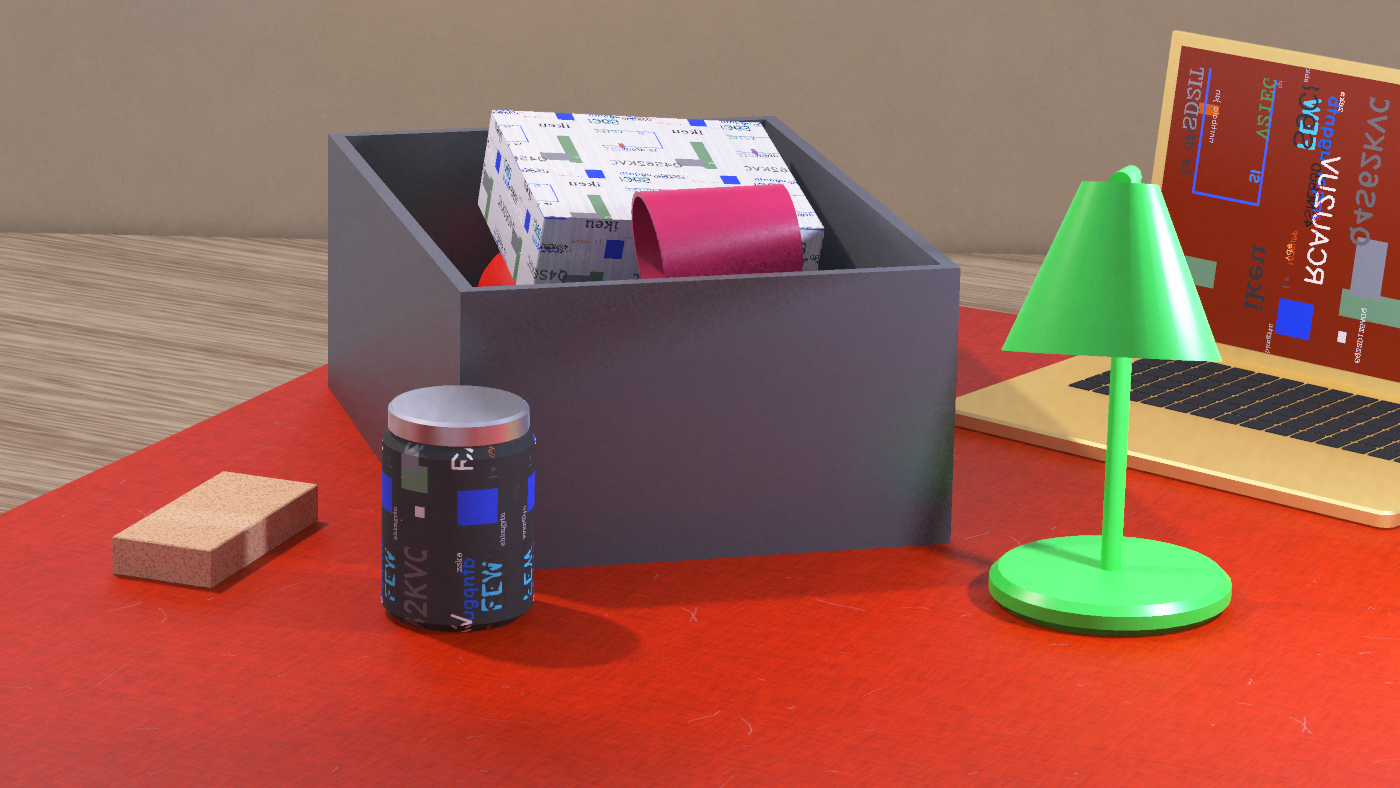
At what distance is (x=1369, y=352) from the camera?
3266mm

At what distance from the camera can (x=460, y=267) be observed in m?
3.257

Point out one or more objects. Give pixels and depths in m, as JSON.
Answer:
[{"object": "jar", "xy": [457, 508], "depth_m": 2.770}, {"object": "cup", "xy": [716, 231], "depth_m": 2.959}]

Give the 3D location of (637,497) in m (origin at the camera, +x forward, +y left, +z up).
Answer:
(2.910, 0.037, -0.060)

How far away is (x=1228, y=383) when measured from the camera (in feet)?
10.740

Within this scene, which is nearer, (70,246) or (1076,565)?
(1076,565)

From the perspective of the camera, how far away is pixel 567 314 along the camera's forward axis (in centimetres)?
286.8

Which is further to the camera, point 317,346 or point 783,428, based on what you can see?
point 317,346

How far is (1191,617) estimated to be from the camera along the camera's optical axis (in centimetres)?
282.0

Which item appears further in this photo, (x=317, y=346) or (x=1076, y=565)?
(x=317, y=346)

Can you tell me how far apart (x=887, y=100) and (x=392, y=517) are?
3936 mm

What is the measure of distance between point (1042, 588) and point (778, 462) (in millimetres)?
189

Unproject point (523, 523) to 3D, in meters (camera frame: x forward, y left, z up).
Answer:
(2.795, 0.099, -0.073)

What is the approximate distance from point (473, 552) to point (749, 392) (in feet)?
0.730

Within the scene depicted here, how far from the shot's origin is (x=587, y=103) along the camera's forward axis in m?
6.680

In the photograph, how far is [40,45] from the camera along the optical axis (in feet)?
21.855

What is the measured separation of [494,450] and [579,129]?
0.439 meters

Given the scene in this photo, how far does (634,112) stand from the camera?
21.926ft
